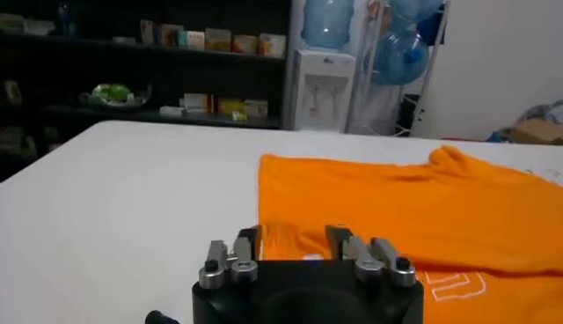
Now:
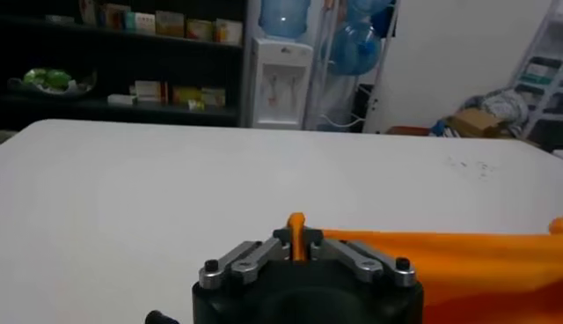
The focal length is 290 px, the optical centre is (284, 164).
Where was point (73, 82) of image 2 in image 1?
[131, 95]
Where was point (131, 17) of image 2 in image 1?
[183, 35]
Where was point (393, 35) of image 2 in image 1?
[442, 43]
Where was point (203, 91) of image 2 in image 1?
[246, 102]
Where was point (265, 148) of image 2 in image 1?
[305, 149]
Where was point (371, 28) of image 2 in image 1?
[418, 36]
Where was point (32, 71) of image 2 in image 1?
[98, 86]
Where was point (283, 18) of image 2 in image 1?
[326, 29]
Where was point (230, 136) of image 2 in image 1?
[271, 138]
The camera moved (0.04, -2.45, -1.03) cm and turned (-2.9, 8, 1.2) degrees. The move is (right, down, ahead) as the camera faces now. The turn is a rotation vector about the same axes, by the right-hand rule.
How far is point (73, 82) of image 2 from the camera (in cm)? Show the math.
Same point in image 1: (131, 95)
Lens distortion: small
With the camera's turn undone = (131, 95) rotated by (2.9, -8, -1.2) degrees = (70, 76)
Shift in y = 76 − 82 = -6 px, too small to triangulate
Depth by eye ≈ 145.7 cm
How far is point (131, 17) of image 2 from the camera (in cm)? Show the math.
Same point in image 1: (183, 35)
Lens distortion: small
With the camera's turn undone = (183, 35) rotated by (2.9, -8, -1.2) degrees = (128, 11)
Shift in y = 11 − 17 = -6 px, too small to triangulate
Depth by eye ≈ 153.7 cm
